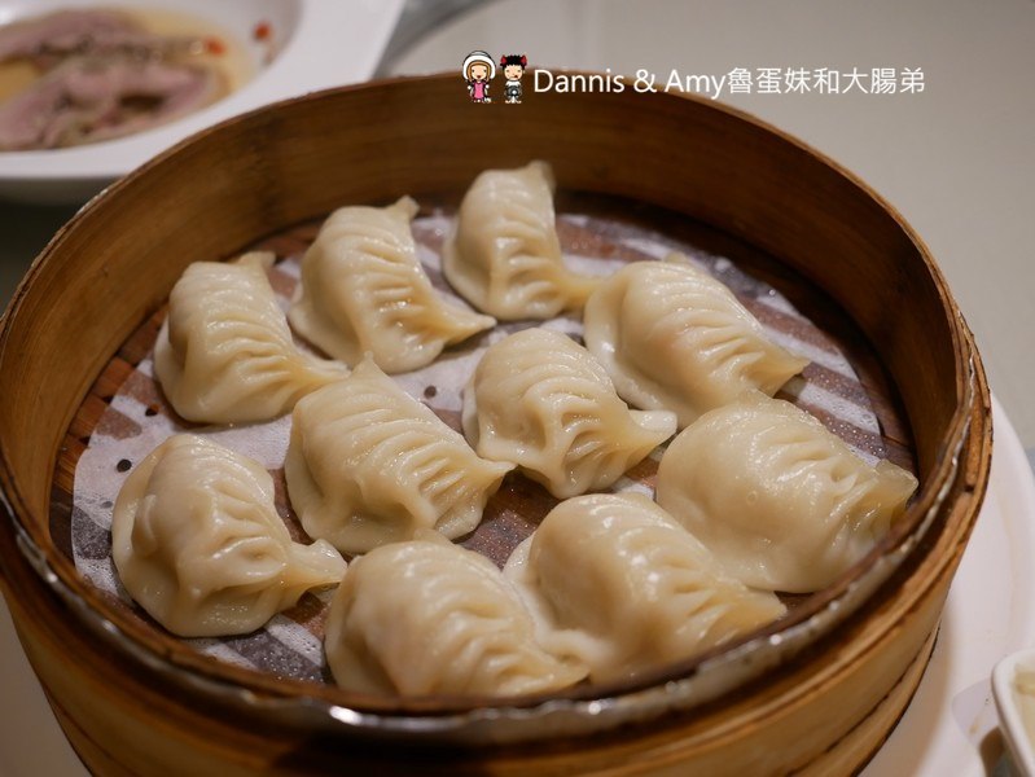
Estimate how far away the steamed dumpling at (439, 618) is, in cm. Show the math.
Edge pixels: (329, 668), (586, 669)
Actual span: about 6.3 cm
Span in the image = sqrt((586 - 329)^2 + (669 - 668)^2) = 257 px
Focal length: about 1380 px
Depth = focal length * actual span / span in the image = 1380 * 6.3 / 257 = 33.8 cm
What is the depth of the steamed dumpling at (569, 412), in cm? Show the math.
Edge pixels: (483, 353), (636, 465)
Actual span: about 5.4 cm
Span in the image = sqrt((636 - 483)^2 + (465 - 353)^2) = 190 px
Depth = focal length * actual span / span in the image = 1380 * 5.4 / 190 = 39.2 cm
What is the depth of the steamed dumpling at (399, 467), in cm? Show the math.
Edge pixels: (299, 401), (471, 532)
Actual span: about 5.9 cm
Span in the image = sqrt((471 - 299)^2 + (532 - 401)^2) = 216 px
Depth = focal length * actual span / span in the image = 1380 * 5.9 / 216 = 37.7 cm
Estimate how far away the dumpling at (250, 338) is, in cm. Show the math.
Edge pixels: (190, 264), (287, 413)
Actual span: about 5.4 cm
Span in the image = sqrt((287 - 190)^2 + (413 - 264)^2) = 178 px
Depth = focal length * actual span / span in the image = 1380 * 5.4 / 178 = 41.9 cm
